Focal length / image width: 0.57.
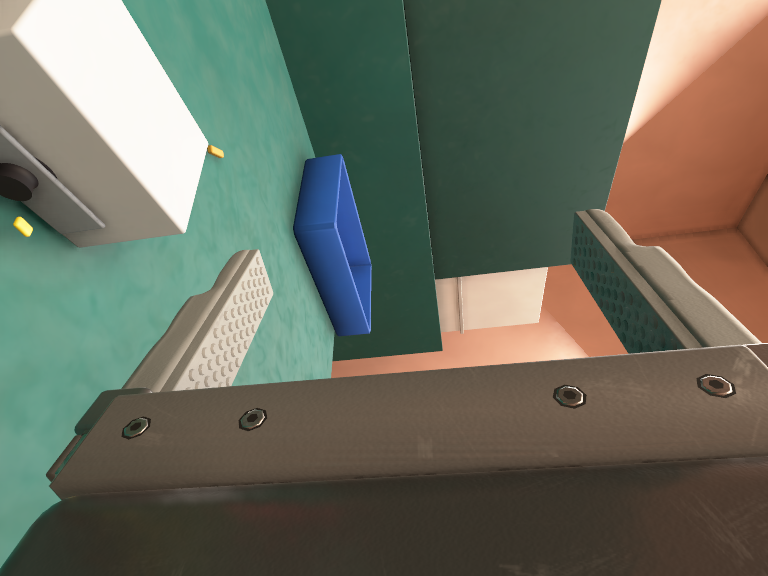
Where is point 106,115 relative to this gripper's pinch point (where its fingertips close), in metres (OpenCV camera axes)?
(-0.139, -0.068, 0.044)

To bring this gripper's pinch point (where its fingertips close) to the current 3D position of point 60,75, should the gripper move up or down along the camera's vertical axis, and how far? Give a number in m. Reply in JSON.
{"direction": "up", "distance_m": 0.075}

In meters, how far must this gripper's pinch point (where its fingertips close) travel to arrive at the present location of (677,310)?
0.09

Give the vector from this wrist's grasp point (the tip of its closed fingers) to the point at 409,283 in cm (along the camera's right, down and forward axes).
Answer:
(6.4, -0.1, 114.9)

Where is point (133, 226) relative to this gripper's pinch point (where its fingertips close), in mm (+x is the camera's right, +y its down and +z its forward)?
(-153, -23, 93)

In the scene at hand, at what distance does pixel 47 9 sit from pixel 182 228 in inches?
4.45

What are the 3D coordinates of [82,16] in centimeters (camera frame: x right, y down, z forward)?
(-13.4, -12.0, 19.9)

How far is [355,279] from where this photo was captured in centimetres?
100.5

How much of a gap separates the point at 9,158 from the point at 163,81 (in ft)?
0.29

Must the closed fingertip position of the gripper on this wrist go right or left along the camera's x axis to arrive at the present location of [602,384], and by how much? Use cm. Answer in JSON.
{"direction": "right", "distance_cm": 2.3}

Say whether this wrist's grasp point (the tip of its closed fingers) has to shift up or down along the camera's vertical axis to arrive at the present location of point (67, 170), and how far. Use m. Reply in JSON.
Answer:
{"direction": "up", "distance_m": 0.046}

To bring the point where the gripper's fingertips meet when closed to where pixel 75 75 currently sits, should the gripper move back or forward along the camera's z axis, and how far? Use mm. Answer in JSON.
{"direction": "forward", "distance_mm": 28}

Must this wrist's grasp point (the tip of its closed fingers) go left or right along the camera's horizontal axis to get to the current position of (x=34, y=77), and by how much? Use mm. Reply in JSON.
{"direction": "left", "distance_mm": 150}

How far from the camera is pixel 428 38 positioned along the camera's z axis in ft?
2.74

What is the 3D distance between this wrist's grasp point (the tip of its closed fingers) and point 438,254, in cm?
111.4

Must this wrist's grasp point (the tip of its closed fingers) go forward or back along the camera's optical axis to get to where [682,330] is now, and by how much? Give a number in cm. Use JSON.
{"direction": "back", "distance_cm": 6.8}

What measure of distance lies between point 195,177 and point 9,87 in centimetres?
10.6

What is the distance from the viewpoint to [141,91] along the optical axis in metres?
0.24

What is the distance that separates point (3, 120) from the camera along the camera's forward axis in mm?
195

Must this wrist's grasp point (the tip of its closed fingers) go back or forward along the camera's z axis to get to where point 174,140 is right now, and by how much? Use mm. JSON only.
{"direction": "forward", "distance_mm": 99}
